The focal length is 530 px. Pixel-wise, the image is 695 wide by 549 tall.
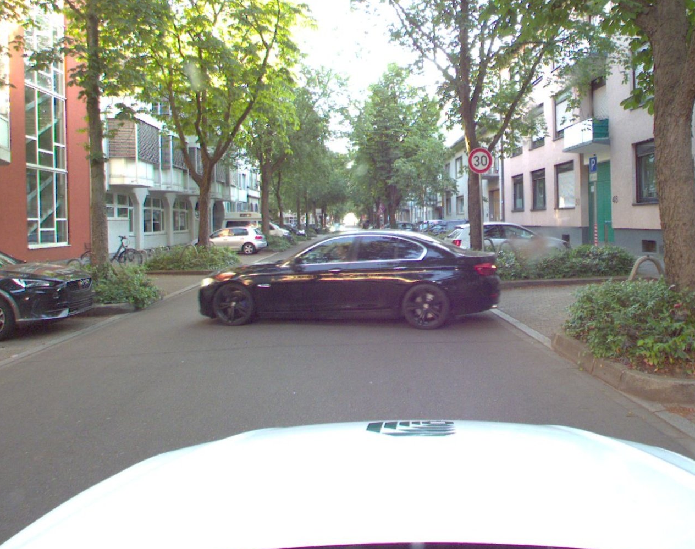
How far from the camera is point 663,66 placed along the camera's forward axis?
477cm

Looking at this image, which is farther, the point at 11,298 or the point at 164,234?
the point at 164,234

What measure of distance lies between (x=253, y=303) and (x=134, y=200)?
72.3ft

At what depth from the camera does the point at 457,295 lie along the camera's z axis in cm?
771

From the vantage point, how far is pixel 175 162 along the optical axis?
29892 millimetres

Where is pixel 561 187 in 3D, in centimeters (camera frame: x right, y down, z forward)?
(940, -375, 2209)

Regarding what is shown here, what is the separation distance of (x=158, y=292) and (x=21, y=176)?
33.8ft

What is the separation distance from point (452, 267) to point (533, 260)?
239 inches

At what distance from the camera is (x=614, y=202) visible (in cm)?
1727

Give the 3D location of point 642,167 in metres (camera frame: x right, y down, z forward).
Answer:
(9.44, -3.35, 15.82)

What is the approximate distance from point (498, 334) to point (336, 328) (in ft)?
7.58

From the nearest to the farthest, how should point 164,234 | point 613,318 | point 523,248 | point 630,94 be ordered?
point 613,318 → point 630,94 → point 523,248 → point 164,234

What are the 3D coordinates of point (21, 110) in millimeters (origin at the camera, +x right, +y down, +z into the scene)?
(-10882, -5559, 18856)

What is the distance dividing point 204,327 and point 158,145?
2129cm

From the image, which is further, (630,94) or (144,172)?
(144,172)

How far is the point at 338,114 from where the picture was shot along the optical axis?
31780mm

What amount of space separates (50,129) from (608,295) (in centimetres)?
2400

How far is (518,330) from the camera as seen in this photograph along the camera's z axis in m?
7.35

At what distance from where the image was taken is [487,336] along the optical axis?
7025 millimetres

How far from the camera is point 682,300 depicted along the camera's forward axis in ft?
16.2

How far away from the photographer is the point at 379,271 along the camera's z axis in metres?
7.83

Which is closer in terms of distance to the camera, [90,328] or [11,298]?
[11,298]

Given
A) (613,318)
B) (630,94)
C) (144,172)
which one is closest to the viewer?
(613,318)
